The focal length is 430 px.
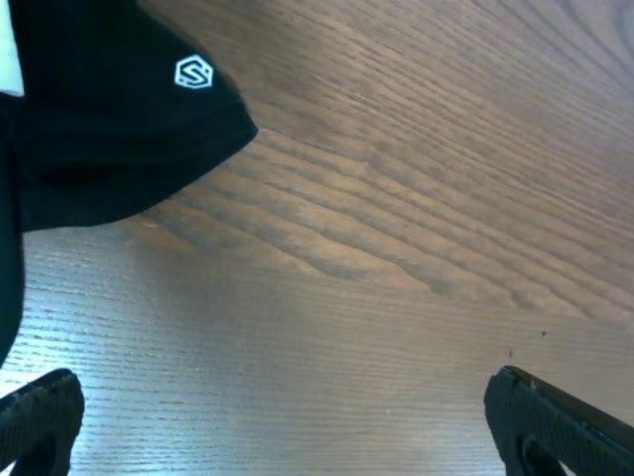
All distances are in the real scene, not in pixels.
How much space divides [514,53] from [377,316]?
0.208m

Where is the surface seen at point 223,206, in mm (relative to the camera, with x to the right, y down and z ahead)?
(-48, -16, 220)

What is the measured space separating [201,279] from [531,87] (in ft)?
0.888

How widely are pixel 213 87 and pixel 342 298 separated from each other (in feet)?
0.455

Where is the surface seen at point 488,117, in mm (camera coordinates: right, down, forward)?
(117, -83, 303)

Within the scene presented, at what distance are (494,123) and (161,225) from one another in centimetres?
23.4

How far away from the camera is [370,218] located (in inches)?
10.39

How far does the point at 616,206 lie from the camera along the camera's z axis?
38.4 cm

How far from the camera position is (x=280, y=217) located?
9.28 inches

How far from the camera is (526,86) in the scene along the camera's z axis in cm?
31.8

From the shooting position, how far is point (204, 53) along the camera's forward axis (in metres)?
0.207

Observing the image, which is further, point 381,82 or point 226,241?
point 381,82

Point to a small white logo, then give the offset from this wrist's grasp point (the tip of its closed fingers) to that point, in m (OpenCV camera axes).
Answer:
[194,73], offset (-0.049, -0.110, 0.100)

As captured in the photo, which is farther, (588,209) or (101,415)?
(588,209)

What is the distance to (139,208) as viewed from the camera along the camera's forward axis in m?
0.193

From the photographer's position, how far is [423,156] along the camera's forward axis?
279 mm

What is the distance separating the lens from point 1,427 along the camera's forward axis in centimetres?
6.5

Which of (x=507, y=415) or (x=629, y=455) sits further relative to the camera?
(x=507, y=415)
